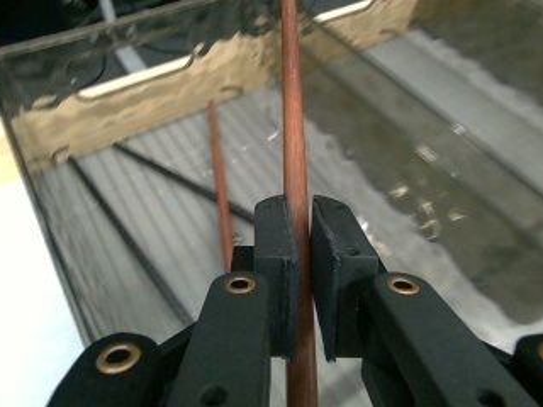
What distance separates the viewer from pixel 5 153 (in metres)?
0.256

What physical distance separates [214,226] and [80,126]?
120 mm

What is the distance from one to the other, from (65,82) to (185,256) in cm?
13.3

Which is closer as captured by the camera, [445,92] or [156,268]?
[156,268]

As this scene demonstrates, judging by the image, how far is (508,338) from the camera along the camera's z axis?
0.196 meters

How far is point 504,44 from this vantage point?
28.5cm

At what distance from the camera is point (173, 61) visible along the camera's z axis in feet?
0.849

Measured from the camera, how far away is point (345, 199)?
23.9 centimetres

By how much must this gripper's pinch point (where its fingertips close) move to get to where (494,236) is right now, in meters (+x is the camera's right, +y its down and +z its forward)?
(0.085, 0.006, 0.040)

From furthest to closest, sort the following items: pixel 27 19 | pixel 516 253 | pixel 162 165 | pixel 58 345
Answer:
pixel 27 19
pixel 162 165
pixel 58 345
pixel 516 253

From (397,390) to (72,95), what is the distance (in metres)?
0.249

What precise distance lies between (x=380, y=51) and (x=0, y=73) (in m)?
0.296

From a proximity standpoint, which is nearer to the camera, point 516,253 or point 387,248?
point 516,253

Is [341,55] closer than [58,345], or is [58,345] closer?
[58,345]

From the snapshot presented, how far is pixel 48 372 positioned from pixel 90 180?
0.117 m

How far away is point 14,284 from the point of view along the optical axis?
0.202m

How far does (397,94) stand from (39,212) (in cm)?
17.6

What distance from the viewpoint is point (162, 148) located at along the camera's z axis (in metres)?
0.260

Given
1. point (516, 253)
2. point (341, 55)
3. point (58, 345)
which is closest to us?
point (516, 253)

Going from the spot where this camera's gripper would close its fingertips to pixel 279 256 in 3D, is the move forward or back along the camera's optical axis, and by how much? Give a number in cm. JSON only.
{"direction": "back", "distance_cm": 3.7}

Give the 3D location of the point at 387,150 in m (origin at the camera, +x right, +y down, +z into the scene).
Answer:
(0.058, -0.027, 0.186)

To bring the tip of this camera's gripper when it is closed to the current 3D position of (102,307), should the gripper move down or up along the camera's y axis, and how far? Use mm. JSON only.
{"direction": "down", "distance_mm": 42}

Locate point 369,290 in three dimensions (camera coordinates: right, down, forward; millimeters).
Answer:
(19, 17, 72)

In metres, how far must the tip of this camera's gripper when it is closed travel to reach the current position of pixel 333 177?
0.133

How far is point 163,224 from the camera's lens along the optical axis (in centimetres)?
22.5

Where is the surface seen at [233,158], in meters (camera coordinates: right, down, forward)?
(-0.027, -0.031, 0.257)

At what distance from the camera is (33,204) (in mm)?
141
